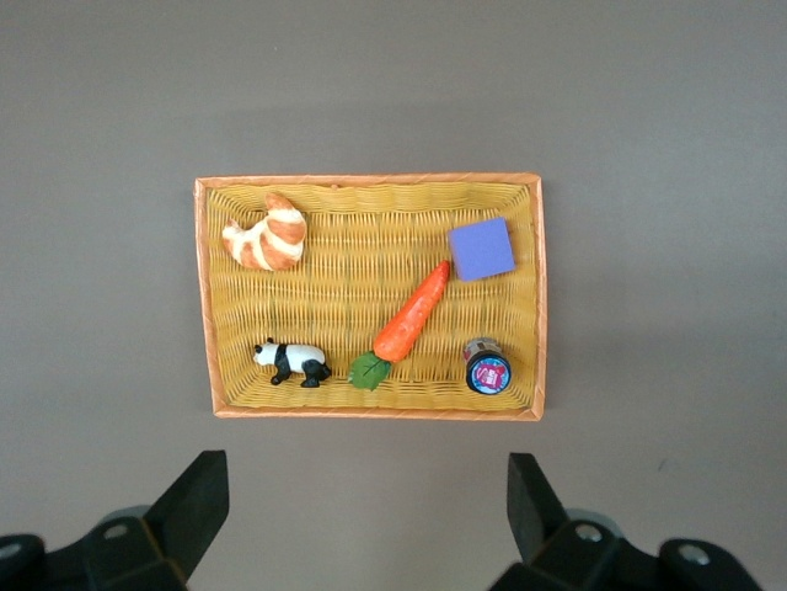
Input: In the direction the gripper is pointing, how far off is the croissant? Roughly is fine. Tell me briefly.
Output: 404 mm forward.
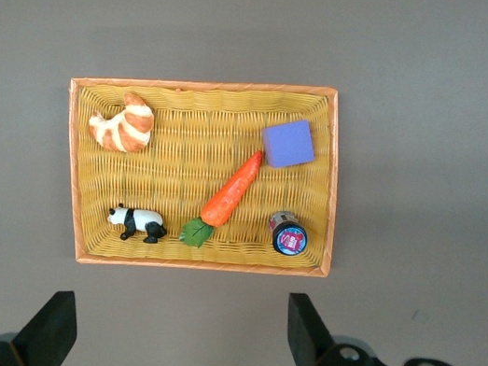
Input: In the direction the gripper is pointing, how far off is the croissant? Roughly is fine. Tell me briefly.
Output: 397 mm forward.
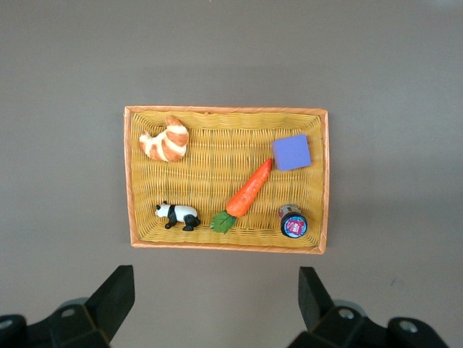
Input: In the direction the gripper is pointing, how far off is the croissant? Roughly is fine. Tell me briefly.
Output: 405 mm forward.
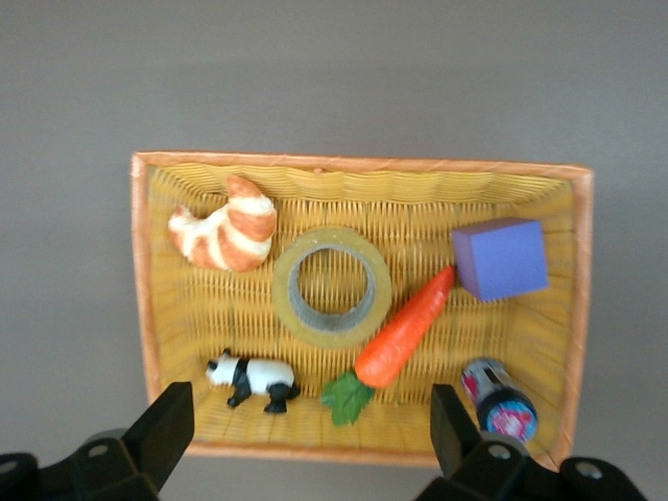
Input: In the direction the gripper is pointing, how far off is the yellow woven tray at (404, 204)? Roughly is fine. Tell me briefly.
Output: 248 mm forward.
